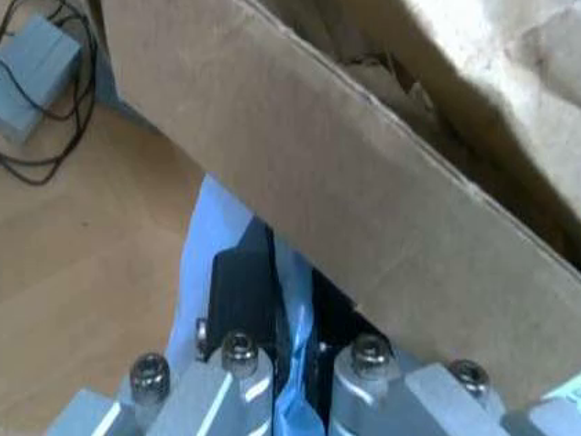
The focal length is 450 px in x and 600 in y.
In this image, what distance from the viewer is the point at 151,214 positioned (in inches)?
38.84

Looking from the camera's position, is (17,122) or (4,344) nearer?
(4,344)

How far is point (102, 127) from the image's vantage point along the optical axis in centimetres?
102.3

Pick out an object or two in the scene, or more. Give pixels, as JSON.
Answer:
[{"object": "cardboard box", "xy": [385, 204]}]

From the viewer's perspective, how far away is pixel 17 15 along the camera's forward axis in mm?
1035

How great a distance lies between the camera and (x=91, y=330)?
0.84 m

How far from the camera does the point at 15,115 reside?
89.8 centimetres

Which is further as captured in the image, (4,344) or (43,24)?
(43,24)

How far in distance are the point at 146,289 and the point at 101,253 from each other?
112mm

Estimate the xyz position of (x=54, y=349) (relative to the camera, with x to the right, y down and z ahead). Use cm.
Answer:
(-44.6, 18.7, 79.7)

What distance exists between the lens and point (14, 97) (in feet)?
2.99

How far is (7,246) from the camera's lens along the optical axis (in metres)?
0.83

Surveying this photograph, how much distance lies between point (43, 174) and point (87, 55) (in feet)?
0.93

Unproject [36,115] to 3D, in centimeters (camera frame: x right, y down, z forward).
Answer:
(-55.1, -16.8, 92.4)

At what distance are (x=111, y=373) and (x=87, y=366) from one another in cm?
4.5

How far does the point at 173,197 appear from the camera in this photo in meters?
1.03

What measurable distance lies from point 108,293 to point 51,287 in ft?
0.36
